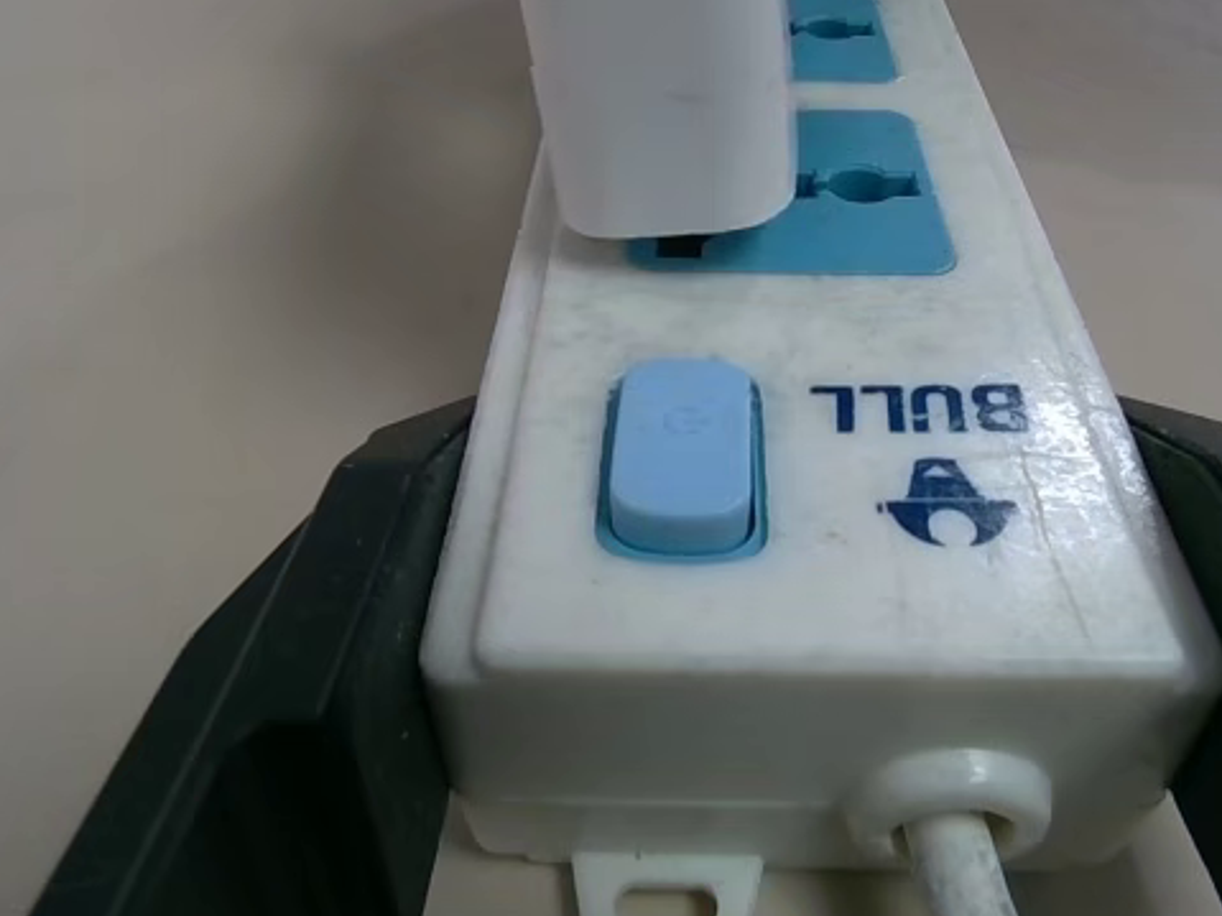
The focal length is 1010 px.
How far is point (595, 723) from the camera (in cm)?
7.2
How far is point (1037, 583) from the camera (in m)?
0.073
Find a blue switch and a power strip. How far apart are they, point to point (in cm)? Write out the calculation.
Blue switch: at (679, 498), depth ≈ 7.5 cm
Power strip: at (957, 626), depth ≈ 7.1 cm
Gap in the image plane ≈ 2.1 cm
Depth gap = 7.5 - 7.1 = 0.4 cm
Straight-line distance = sqrt(gap in the image plane^2 + depth gap^2) = sqrt(2.1^2 + 0.4^2) = 2.1 cm
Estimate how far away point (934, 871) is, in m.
0.073
